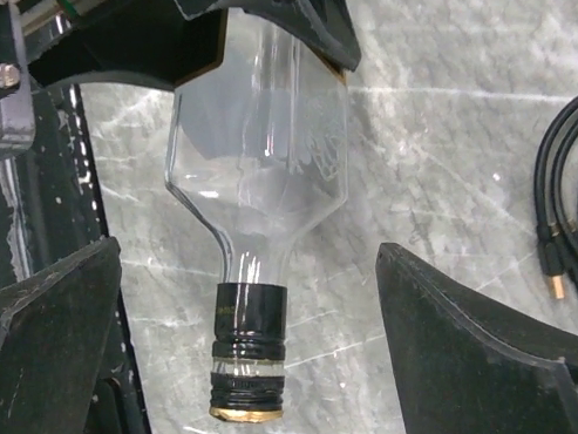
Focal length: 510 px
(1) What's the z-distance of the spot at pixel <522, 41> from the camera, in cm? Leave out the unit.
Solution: 30.3
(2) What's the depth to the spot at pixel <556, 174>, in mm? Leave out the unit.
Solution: 286
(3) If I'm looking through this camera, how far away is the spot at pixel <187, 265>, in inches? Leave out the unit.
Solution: 13.3
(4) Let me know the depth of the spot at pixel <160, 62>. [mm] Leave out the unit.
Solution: 221
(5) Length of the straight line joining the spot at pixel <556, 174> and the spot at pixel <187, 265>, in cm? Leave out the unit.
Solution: 22.8
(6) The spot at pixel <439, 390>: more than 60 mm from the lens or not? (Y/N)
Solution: Y
